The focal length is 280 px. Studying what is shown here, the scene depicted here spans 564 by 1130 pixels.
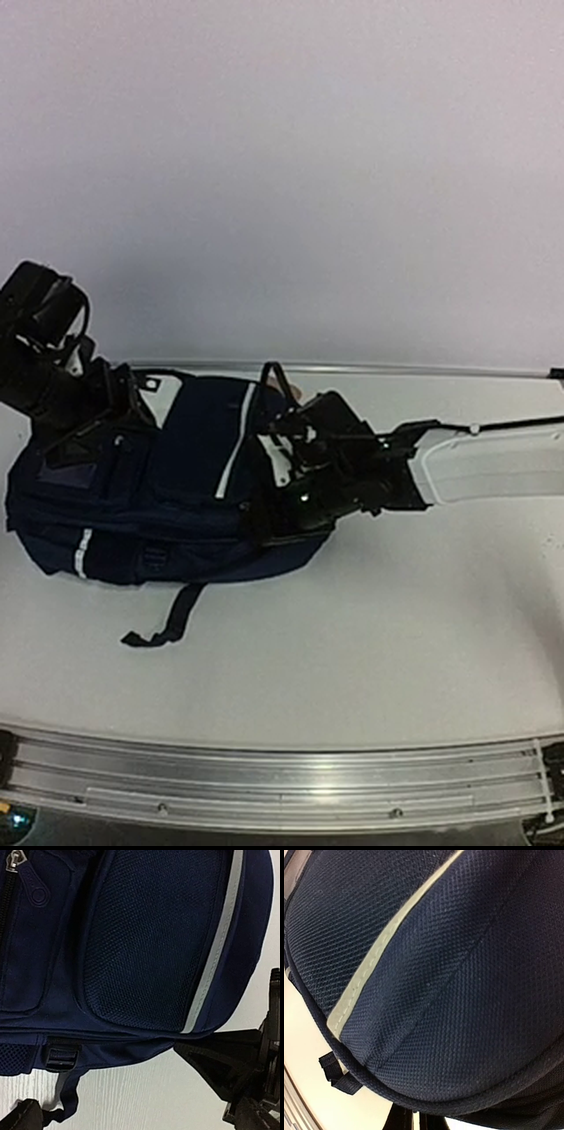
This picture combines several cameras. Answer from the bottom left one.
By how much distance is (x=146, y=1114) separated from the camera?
38.2cm

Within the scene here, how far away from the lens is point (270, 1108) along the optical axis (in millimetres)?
228

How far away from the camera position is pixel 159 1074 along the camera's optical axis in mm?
383

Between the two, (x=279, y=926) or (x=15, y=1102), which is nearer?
(x=15, y=1102)

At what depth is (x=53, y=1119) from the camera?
1.019 ft

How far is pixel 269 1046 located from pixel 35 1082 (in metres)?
0.249

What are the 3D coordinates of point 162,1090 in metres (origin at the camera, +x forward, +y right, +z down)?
(0.390, 0.032, 0.146)

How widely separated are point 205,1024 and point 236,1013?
225 millimetres

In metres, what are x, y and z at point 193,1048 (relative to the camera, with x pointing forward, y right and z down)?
(0.259, 0.050, 0.056)

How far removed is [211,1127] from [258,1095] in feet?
0.984

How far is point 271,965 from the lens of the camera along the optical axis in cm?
48.2

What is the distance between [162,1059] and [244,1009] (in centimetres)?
17.5

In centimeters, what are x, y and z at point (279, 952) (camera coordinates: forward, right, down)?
(49.2, 26.8, -6.8)

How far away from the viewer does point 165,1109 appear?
39.8 cm

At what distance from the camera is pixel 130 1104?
1.198 ft

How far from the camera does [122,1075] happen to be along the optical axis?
0.353 m

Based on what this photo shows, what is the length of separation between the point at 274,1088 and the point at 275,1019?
6.3 cm

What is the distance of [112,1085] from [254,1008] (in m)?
0.282

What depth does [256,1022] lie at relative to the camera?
18.86 inches
